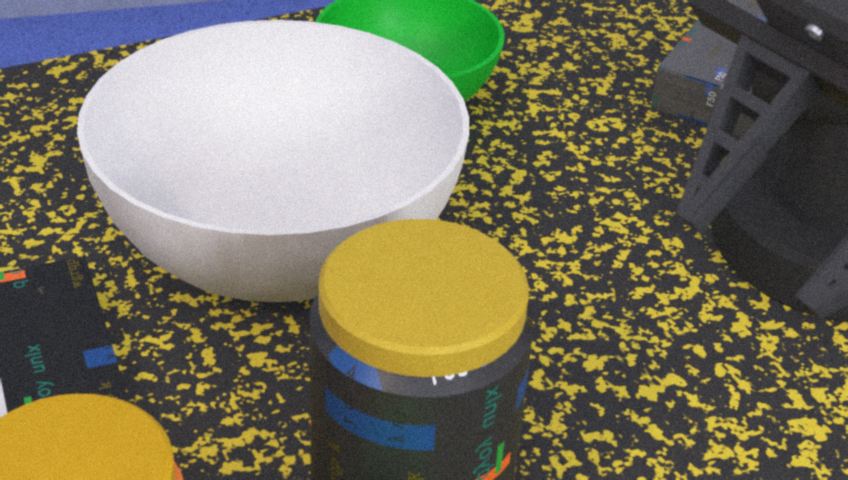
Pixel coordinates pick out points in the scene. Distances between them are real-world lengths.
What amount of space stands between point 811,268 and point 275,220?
0.28m

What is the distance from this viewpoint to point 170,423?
627 mm

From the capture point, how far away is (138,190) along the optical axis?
71.9 cm

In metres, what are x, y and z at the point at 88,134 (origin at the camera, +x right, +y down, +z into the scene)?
(-0.166, -0.052, 0.678)

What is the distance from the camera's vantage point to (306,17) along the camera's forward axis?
3.046ft

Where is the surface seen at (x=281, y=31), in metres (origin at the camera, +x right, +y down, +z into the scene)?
(-0.079, -0.115, 0.759)

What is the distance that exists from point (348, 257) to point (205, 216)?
0.721ft

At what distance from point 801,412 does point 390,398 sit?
0.24 m

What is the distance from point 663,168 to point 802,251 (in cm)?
13.3

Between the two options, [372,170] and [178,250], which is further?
[372,170]

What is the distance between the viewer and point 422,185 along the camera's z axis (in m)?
0.73

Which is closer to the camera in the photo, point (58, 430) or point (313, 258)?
point (58, 430)

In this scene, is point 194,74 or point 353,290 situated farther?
point 194,74

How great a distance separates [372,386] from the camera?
0.51 m

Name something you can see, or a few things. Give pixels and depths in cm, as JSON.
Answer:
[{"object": "jar", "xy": [418, 356], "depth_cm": 50.2}]

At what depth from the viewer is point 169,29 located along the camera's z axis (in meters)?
2.66

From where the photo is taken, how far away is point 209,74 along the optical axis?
2.488 ft

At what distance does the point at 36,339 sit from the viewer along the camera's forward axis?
25.06 inches
